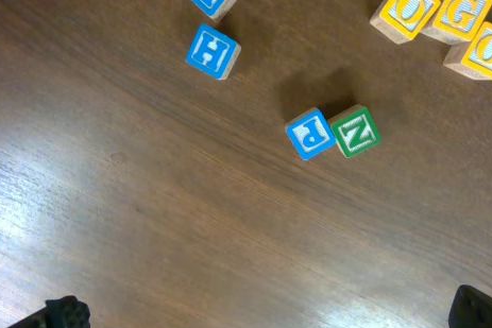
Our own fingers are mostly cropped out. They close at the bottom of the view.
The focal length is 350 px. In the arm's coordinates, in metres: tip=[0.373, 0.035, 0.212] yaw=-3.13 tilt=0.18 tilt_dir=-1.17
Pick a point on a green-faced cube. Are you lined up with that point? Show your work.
Green-faced cube: pixel (354, 126)
Where the gripper would land: (275, 159)
Gap right in the picture ≈ 0.060 m
Gap up in the picture ≈ 0.032 m
Picture right, in the arm's axes = (cos(yaw), sin(yaw)) = (cos(-3.13), sin(-3.13)) = (-1.000, -0.012)
Picture up, in the arm's axes = (-sin(yaw), cos(yaw)) = (0.012, -1.000)
Move = gap right × picture right + gap up × picture up = 0.060 × (-1.000, -0.012) + 0.032 × (0.012, -1.000) = (-0.060, -0.033) m
Goal = tip + move = (0.373, 0.035) + (-0.060, -0.033) = (0.313, 0.002) m
Length of the move = √((-0.060)² + (-0.033)²) = 0.068 m
Lined up (within 0.02 m)? 0.068 ≥ 0.02, so no
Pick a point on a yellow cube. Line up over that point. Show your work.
Yellow cube: pixel (478, 58)
Where the gripper would land: (275, 159)
Gap right in the picture ≈ 0.143 m
Gap up in the picture ≈ 0.082 m
Picture right, in the arm's axes = (cos(yaw), sin(yaw)) = (cos(-3.13), sin(-3.13)) = (-1.000, -0.012)
Picture up, in the arm's axes = (-sin(yaw), cos(yaw)) = (0.012, -1.000)
Move = gap right × picture right + gap up × picture up = 0.143 × (-1.000, -0.012) + 0.082 × (0.012, -1.000) = (-0.142, -0.084) m
Goal = tip + move = (0.373, 0.035) + (-0.142, -0.084) = (0.231, -0.049) m
Length of the move = √((-0.142)² + (-0.084)²) = 0.165 m
Already lined up (within 0.02 m)? 0.165 ≥ 0.02, so no
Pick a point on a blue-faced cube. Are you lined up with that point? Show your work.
Blue-faced cube: pixel (214, 49)
Where the gripper would land: (275, 159)
Gap right in the picture ≈ -0.046 m
Gap up in the picture ≈ 0.088 m
Picture right, in the arm's axes = (cos(yaw), sin(yaw)) = (cos(-3.13), sin(-3.13)) = (-1.000, -0.012)
Picture up, in the arm's axes = (-sin(yaw), cos(yaw)) = (0.012, -1.000)
Move = gap right × picture right + gap up × picture up = -0.046 × (-1.000, -0.012) + 0.088 × (0.012, -1.000) = (0.047, -0.087) m
Goal = tip + move = (0.373, 0.035) + (0.047, -0.087) = (0.420, -0.052) m
Length of the move = √(0.047² + (-0.087)²) = 0.099 m
Lined up (within 0.02 m)? 0.099 ≥ 0.02, so no
